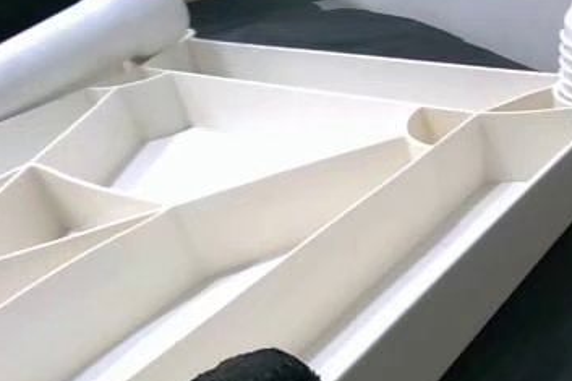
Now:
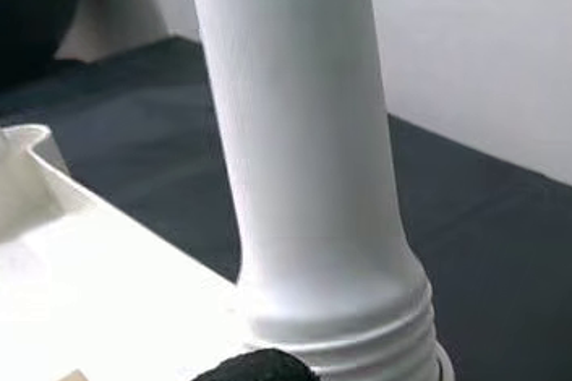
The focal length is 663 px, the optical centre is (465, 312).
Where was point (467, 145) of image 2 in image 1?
out of view
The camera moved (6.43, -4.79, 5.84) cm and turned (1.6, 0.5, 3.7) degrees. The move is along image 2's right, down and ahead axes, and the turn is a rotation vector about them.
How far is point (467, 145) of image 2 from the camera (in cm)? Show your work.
Same point in image 1: out of view, so can't triangulate
Estimated depth ~ 42.2 cm
